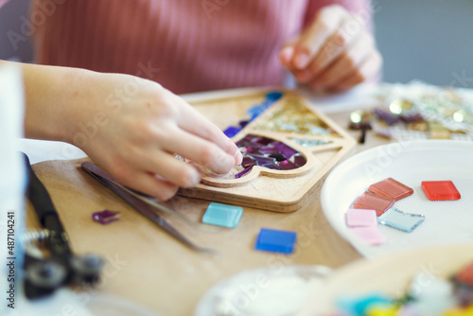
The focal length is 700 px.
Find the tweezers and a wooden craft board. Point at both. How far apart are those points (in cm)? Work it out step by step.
Tweezers: pixel (143, 205), depth ≈ 39.1 cm
Wooden craft board: pixel (264, 178), depth ≈ 41.9 cm
Gap in the image plane ≈ 7.1 cm
Depth gap = 41.9 - 39.1 = 2.8 cm
Distance = √(gap in the image plane² + depth gap²) = √(7.1² + 2.8²) = 7.6 cm
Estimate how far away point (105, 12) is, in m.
0.593
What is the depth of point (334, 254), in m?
0.364
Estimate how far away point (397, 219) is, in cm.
39.1
